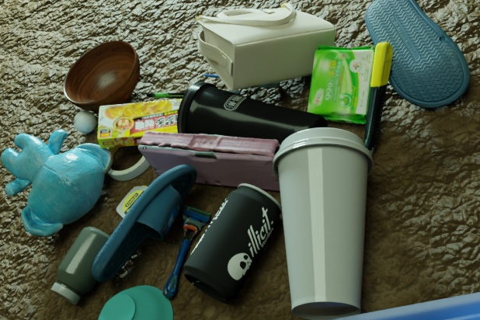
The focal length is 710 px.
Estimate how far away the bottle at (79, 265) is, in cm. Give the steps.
Opposite edges: (104, 232), (63, 297)
Real span across the line of sight ≈ 11.5 cm
Span in pixels = √((104 - 63)² + (297 - 232)²) = 77 px
Distance from the camera = focal length × real span / span in pixels = 710 × 11.5 / 77 = 106.0 cm
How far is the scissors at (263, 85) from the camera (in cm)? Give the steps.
Opposite edges: (202, 75), (278, 86)
Real span across the line of sight ≈ 12.2 cm
Span in pixels = √((278 - 202)² + (86 - 75)²) = 77 px
Distance from the camera = focal length × real span / span in pixels = 710 × 12.2 / 77 = 112.5 cm
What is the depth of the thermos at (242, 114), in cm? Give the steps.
Opposite edges: (178, 109), (326, 121)
Real span across the line of sight ≈ 22.0 cm
Span in pixels = √((326 - 178)² + (121 - 109)²) = 148 px
Distance from the camera = focal length × real span / span in pixels = 710 × 22.0 / 148 = 105.5 cm
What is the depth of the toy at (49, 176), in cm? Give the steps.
Opposite edges: (1, 161), (111, 161)
Real span across the line of sight ≈ 17.9 cm
Span in pixels = 111 - 1 = 110 px
Distance from the camera = focal length × real span / span in pixels = 710 × 17.9 / 110 = 115.5 cm
